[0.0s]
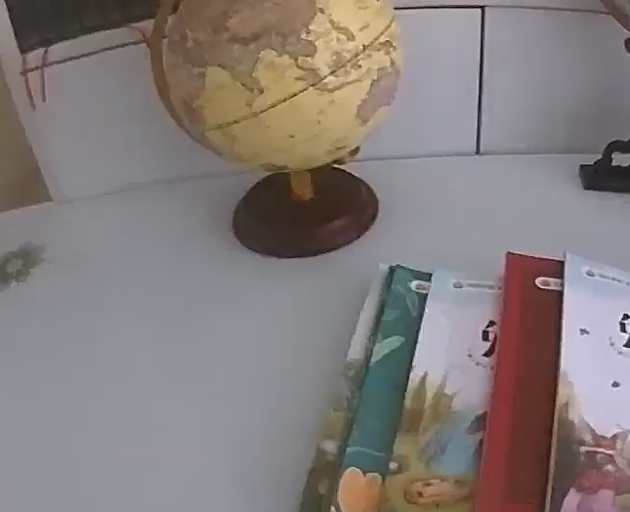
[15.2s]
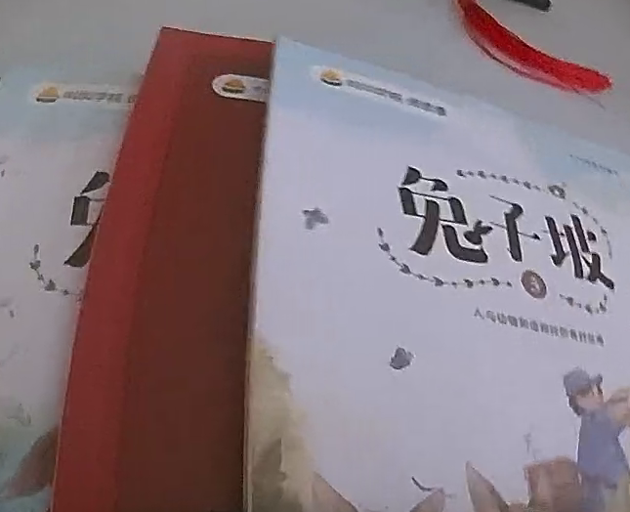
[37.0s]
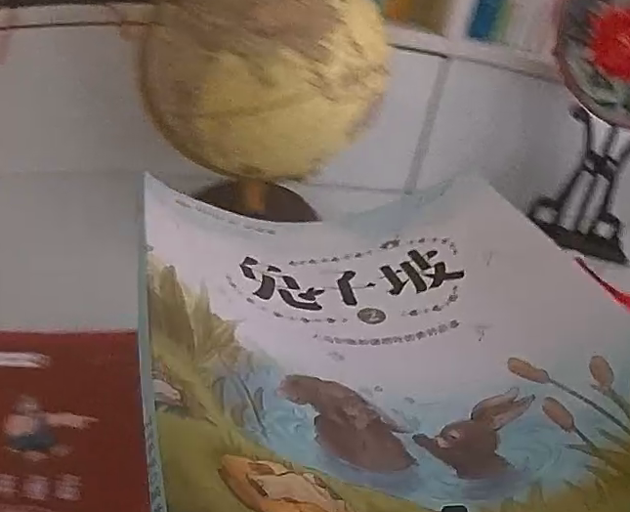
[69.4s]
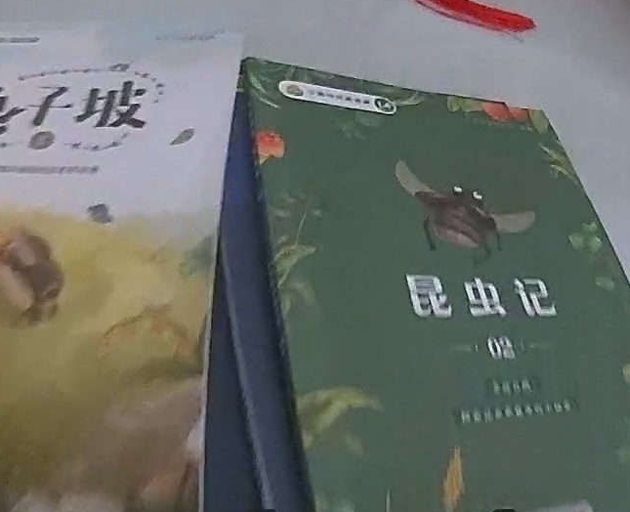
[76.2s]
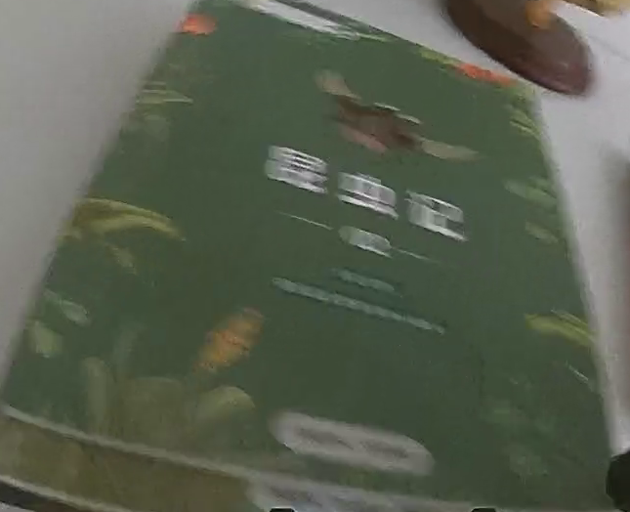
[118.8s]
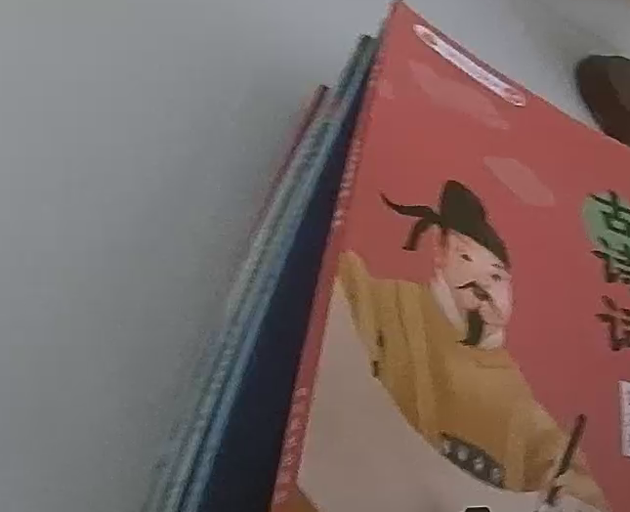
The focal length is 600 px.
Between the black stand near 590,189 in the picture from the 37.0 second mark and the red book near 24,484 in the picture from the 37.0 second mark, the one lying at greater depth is the black stand.
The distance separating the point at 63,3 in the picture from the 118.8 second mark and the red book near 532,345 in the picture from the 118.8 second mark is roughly 27 centimetres.
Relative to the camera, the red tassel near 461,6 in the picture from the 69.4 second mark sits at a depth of 38 centimetres.
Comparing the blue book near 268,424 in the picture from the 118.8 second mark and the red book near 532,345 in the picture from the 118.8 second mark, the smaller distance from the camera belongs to the blue book.
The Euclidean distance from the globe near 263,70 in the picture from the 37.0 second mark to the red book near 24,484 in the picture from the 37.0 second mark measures 30 centimetres.
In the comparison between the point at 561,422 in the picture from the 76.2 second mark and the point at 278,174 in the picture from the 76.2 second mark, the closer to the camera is the point at 561,422 in the picture from the 76.2 second mark.
